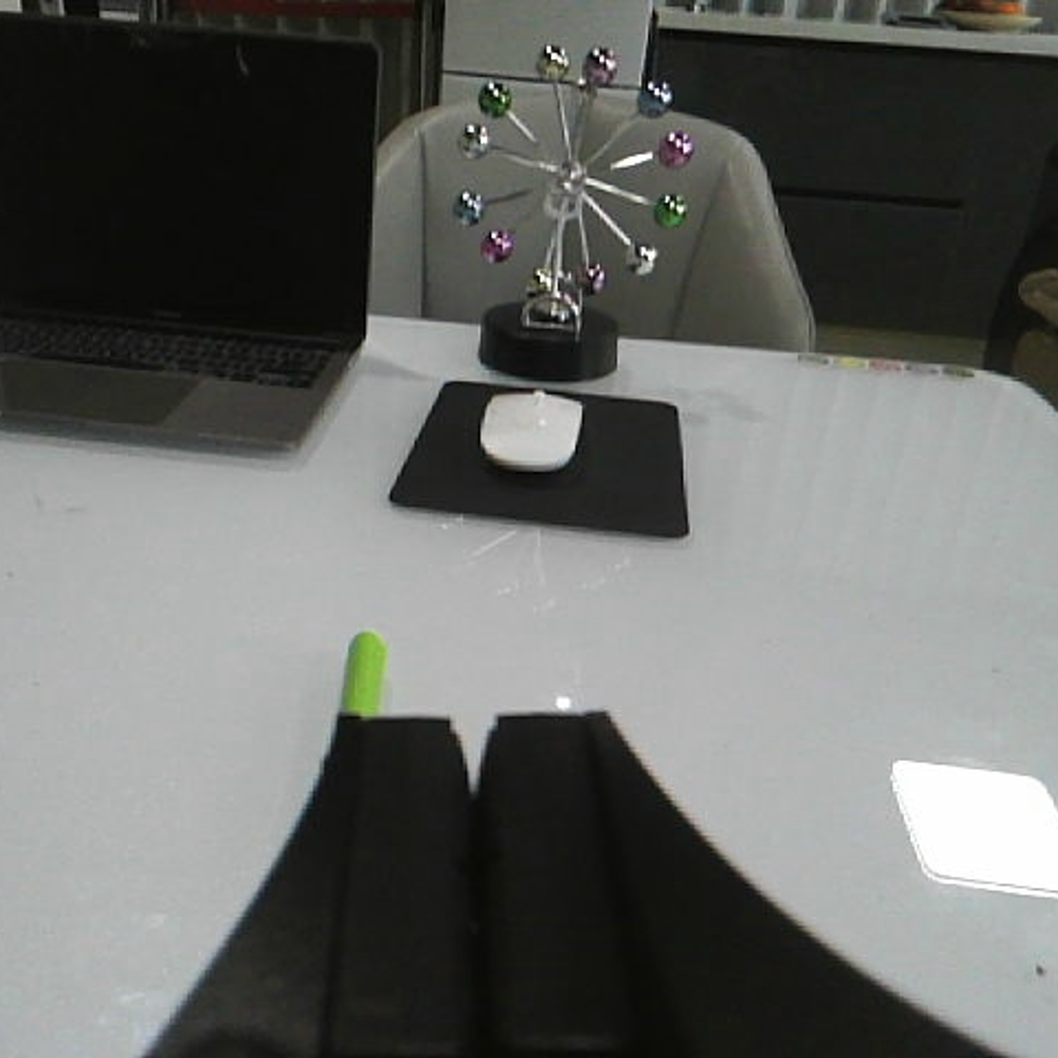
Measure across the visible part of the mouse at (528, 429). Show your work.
Actual size ≈ 5.7 cm
Endpoints: (481, 422), (577, 438)
Apparent size = √((577 - 481)² + (438 - 422)²) = 97 px
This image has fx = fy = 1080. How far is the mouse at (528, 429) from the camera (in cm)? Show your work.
Distance = focal length × actual size / apparent size = 1080 × 5.7 / 97 = 63.5 cm
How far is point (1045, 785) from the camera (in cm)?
41.2
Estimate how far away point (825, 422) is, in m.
0.749
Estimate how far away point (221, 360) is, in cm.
75.2
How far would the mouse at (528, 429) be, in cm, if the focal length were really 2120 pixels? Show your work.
Distance = focal length × actual size / apparent size = 2120 × 5.7 / 97 = 124.6 cm
